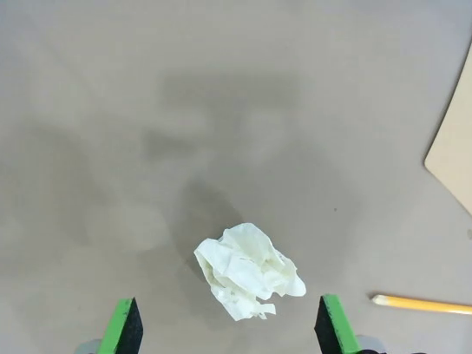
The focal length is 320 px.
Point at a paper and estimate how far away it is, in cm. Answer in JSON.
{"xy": [244, 268], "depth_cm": 16.5}
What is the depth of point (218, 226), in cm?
18.6
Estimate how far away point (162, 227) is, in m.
0.18
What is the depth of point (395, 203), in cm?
19.8
